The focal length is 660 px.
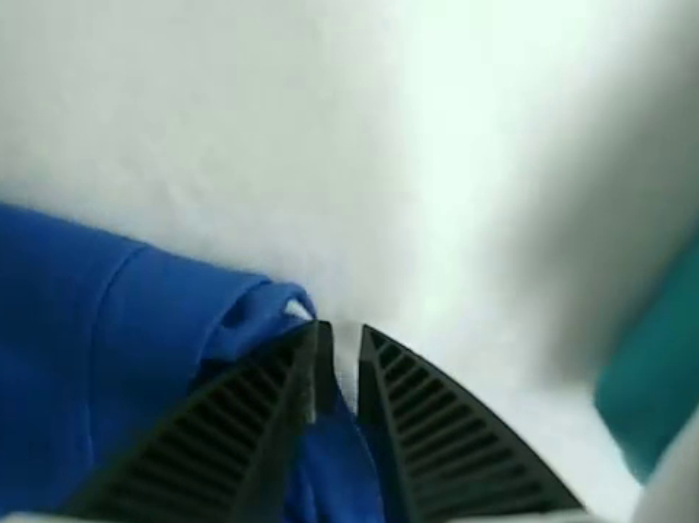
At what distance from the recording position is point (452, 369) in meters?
0.130

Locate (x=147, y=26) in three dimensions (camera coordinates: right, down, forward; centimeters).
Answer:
(-3.2, -3.8, 10.5)

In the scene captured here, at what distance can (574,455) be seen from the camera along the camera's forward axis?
13.7 centimetres

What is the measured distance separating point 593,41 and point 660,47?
11 millimetres

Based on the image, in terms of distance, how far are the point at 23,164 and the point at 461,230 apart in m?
0.078

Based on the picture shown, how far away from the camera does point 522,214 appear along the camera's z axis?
0.382 ft

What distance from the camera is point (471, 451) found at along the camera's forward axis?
3.76 inches

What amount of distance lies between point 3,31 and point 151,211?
3.7 centimetres

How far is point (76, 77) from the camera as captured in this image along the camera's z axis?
0.109 metres

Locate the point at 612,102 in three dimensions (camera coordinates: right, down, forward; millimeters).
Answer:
(43, -26, 109)

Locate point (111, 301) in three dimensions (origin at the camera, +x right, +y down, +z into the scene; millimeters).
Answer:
(-41, 7, 113)

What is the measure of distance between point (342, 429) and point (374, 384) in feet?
0.059

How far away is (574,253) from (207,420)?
0.070 metres

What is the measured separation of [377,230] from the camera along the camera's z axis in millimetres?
118

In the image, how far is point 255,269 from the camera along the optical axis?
0.122 meters

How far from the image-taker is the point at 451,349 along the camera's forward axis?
0.420 feet

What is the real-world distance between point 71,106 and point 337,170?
4.6 centimetres

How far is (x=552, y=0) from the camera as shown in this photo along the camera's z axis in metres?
0.102
